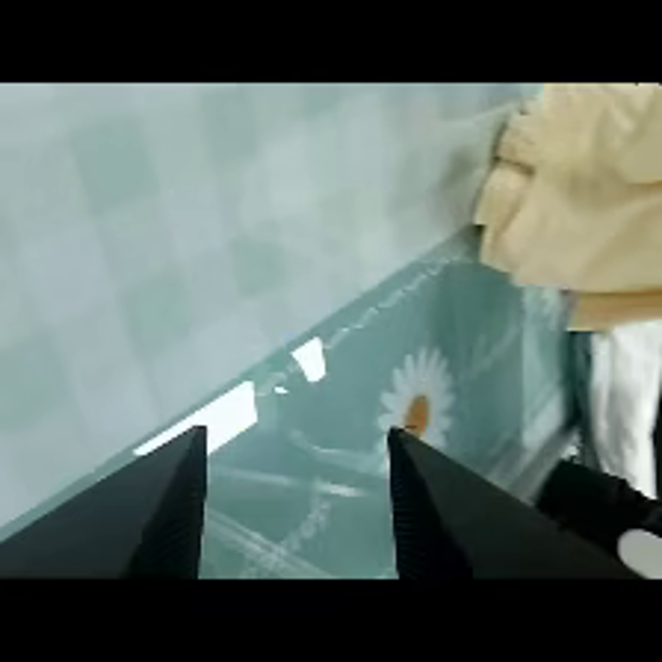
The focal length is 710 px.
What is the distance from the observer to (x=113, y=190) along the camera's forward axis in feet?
1.091

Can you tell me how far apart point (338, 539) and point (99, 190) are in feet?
1.046

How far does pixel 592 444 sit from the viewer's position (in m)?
0.881

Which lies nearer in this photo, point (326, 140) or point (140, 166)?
point (140, 166)

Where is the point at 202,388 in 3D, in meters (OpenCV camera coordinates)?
(-0.059, 0.026, 0.398)

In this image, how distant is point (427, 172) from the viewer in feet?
1.736

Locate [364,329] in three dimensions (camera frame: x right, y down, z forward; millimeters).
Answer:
(40, -9, 504)

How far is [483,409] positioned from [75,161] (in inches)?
18.43

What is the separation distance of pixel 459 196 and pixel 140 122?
0.309 m

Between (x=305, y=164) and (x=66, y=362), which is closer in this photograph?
(x=66, y=362)

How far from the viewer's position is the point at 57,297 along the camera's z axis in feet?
1.054

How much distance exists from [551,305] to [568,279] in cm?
17.7

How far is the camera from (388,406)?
546 millimetres

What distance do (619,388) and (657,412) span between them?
93 millimetres

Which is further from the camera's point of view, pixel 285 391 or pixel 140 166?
pixel 285 391

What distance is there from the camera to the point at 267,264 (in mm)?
419

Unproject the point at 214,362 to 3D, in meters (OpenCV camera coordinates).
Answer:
(-0.053, 0.011, 0.402)

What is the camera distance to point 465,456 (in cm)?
66.1

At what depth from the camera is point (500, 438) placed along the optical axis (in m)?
0.715

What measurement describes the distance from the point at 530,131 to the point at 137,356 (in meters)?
0.409

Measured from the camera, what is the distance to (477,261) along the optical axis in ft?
2.005

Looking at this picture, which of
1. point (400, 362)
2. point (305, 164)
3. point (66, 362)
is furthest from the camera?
point (400, 362)

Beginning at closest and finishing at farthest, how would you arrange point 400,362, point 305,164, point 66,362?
point 66,362 < point 305,164 < point 400,362
